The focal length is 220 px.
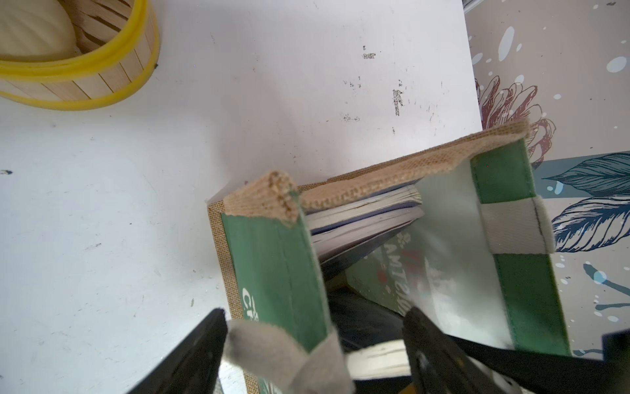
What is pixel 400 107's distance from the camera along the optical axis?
417 millimetres

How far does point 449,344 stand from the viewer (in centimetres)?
7.2

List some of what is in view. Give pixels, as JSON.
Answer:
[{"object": "white handle strap", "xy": [273, 348]}]

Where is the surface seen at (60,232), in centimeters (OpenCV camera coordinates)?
(-23.2, 3.4, 20.3)

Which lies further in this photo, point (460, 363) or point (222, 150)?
point (222, 150)

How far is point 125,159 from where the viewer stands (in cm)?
22.7

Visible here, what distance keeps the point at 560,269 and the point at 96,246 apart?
881mm

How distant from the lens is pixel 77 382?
0.203 meters

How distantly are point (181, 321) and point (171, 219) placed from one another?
10.5cm

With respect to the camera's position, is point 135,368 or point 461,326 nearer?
point 461,326

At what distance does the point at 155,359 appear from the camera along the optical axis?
0.754 ft

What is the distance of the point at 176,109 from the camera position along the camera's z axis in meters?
0.250

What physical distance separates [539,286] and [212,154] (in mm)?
316

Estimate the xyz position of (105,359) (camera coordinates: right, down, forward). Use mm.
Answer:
(-200, 150, 212)

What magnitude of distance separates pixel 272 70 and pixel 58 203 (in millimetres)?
264

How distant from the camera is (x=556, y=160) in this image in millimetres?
503

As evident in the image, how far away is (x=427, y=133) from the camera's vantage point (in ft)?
1.475

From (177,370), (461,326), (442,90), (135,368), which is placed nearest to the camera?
(177,370)
